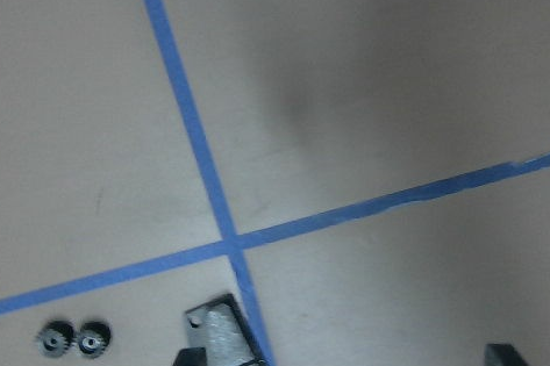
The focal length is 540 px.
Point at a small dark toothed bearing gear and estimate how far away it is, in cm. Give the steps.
Location: (93, 337)
Edges: (85, 355), (101, 322)
Size in pixels = √((101 - 85)² + (355 - 322)²) = 37 px
Actual size ≈ 2.3 cm
Distance from the camera = focal length · actual size / size in pixels = 540 · 2.3 / 37 = 33.6 cm
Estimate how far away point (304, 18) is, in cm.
30.9
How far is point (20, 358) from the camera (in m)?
0.356
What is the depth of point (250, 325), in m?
0.348
